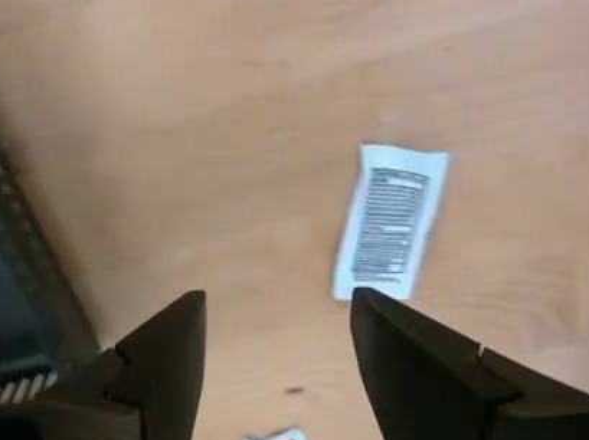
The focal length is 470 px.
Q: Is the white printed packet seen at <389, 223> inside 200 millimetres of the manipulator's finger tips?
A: yep
